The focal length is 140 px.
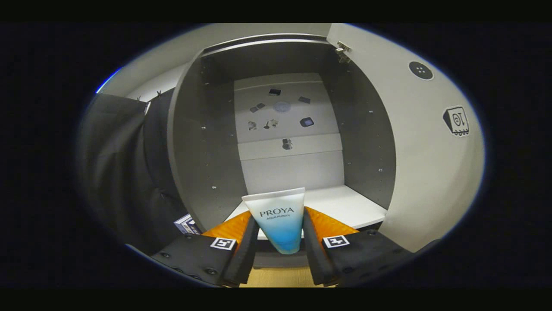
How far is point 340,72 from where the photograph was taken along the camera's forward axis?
1.050 ft

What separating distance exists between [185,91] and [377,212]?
0.523 metres

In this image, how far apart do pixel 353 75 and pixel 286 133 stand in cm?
34.2

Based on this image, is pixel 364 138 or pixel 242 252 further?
pixel 364 138

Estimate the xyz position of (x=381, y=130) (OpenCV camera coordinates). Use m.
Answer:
(0.215, -0.073, 0.231)

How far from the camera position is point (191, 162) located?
24.1 cm

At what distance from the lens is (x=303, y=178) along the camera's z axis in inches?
21.39

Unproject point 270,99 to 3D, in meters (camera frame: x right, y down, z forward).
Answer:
(-0.035, -0.281, 0.519)

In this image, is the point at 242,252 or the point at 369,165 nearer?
the point at 242,252

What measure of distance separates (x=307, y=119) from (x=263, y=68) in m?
0.300

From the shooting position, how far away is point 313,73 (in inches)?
19.54

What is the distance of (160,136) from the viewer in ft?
2.656

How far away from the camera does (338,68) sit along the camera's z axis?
1.032 ft

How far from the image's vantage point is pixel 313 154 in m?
0.531

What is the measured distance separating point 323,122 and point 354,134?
0.176 meters

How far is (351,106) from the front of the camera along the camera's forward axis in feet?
1.113

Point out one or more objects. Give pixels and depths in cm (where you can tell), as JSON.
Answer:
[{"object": "open cabinet", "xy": [207, 142], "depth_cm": 30.9}, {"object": "white bottom shelf", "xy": [340, 205], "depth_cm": 34.9}, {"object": "white-and-blue tube", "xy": [279, 218], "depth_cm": 11.7}, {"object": "cabinet door", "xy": [414, 142]}, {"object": "small blue-and-white box", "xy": [186, 223], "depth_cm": 39.8}]

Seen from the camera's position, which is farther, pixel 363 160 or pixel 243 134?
pixel 243 134
